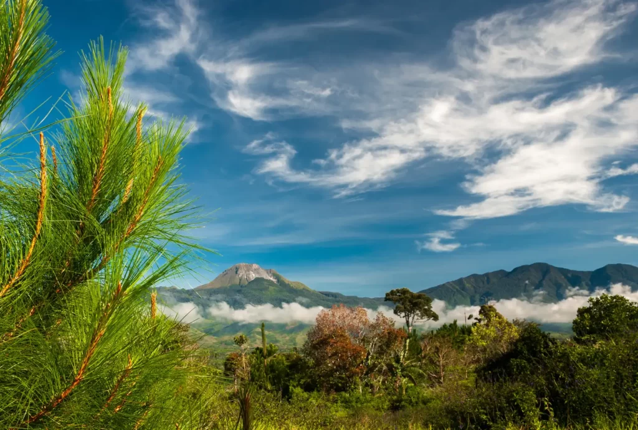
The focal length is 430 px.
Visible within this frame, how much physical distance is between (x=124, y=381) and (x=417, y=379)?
18.1 meters

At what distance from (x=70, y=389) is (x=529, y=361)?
1106cm

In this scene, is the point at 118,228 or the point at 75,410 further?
the point at 118,228

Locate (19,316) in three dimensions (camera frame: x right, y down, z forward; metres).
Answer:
(-1.61, 0.55, 2.31)

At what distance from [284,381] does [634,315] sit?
11.7 meters

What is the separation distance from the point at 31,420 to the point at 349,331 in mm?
18378

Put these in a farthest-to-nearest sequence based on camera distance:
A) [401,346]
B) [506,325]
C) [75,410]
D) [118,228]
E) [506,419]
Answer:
[506,325] > [401,346] > [506,419] > [118,228] > [75,410]

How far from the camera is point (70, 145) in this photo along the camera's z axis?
266 cm

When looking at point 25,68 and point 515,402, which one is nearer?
point 25,68

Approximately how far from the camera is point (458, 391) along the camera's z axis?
10.9m

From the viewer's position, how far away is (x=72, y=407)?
2029 millimetres

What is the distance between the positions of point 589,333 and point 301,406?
7647 mm

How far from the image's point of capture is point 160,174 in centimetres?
253

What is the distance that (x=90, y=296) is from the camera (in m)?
2.01

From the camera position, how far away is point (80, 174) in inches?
103

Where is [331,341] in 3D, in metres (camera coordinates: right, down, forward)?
(0.50, 4.92, 16.67)

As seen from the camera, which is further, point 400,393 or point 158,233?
point 400,393

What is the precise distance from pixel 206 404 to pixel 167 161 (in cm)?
177

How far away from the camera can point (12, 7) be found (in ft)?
6.68

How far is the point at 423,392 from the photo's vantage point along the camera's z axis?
49.1 ft

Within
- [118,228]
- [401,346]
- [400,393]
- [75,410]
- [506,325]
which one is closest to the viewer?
[75,410]

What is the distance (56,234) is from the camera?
2418 millimetres

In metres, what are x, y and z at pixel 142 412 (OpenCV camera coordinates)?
(-0.97, 1.09, 2.36)
